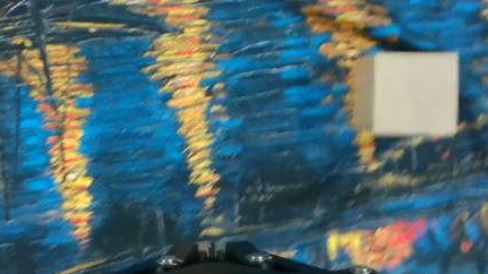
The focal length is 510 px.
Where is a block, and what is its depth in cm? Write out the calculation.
Location: (407, 80)
Opposite edges: (354, 94), (457, 94)
Span in pixels = 457 - 354 = 103 px
Real span: about 7.7 cm
Distance = focal length * real span / span in pixels = 510 * 7.7 / 103 = 38.1 cm
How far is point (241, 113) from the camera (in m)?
0.440
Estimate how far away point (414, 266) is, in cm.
43.8
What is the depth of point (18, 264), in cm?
44.7
